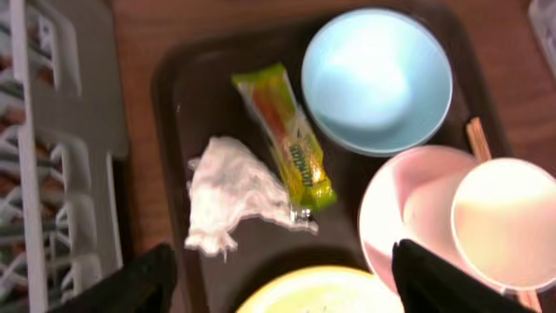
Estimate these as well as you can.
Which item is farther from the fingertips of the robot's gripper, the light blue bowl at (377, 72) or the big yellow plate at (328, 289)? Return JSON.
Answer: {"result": "light blue bowl"}
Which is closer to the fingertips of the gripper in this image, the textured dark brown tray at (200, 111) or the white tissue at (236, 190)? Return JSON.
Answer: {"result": "white tissue"}
